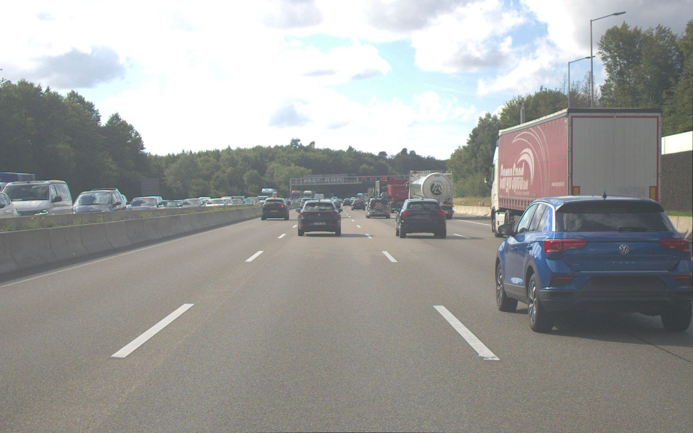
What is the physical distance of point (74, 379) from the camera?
405 inches

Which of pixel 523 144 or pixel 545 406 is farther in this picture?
pixel 523 144

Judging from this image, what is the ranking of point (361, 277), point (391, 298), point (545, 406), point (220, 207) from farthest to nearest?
1. point (220, 207)
2. point (361, 277)
3. point (391, 298)
4. point (545, 406)

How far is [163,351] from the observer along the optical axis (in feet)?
40.2

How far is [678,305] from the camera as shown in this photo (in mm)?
11950

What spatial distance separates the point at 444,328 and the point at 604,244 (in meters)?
2.98

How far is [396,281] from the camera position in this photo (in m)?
22.4

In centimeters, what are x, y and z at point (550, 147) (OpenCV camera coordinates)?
(639, -198, 3822)

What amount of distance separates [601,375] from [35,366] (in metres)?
5.01

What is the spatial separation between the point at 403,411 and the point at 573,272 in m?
3.82

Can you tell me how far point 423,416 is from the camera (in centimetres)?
864

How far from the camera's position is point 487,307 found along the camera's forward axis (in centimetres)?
1718

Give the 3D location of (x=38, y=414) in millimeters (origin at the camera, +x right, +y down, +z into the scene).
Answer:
(-2171, 1425, 8786)

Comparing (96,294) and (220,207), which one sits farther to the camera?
(220,207)

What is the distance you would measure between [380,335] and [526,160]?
29.8 meters

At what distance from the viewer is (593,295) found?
12.1 meters

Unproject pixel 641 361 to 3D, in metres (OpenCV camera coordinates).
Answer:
(2.81, 1.40, 11.68)

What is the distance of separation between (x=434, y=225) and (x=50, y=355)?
34124 millimetres

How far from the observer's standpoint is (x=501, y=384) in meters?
10.2

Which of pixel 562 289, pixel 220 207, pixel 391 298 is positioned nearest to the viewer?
pixel 562 289

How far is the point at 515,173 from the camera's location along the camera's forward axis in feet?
152

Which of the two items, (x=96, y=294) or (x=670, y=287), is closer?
(x=670, y=287)

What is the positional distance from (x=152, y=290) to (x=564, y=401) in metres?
11.8
